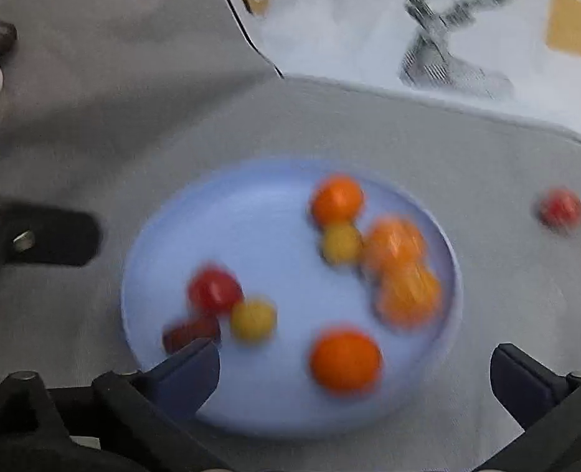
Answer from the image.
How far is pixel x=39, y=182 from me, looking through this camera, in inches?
11.4 inches.

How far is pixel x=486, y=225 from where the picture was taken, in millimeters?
312 millimeters.

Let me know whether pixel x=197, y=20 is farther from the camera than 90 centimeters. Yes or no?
No.

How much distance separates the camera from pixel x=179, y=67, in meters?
0.371 meters.

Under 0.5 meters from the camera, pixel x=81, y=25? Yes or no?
Yes.

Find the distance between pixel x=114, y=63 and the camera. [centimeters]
31.5 centimeters.

